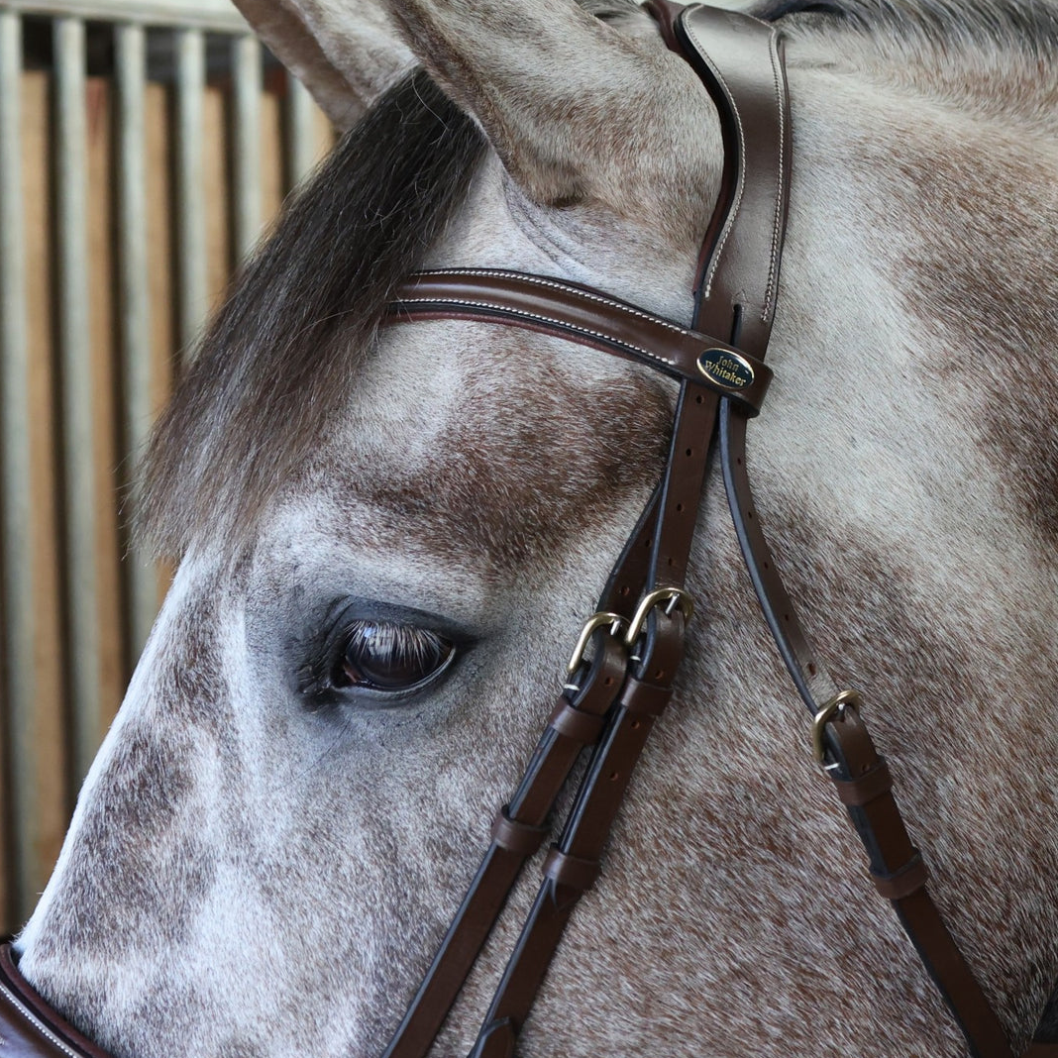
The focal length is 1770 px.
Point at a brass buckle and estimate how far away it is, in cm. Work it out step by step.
Location: (822, 722)
Edges: (815, 763), (844, 690)
Size in the image = sqrt((844 - 815)**2 + (763 - 690)**2) = 79 px
Actual size ~ 3.0 cm
Distance = focal length * actual size / size in the image = 1770 * 3.0 / 79 = 67.2 cm
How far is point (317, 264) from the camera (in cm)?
74.3
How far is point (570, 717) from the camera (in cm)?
68.2
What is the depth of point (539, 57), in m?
0.679
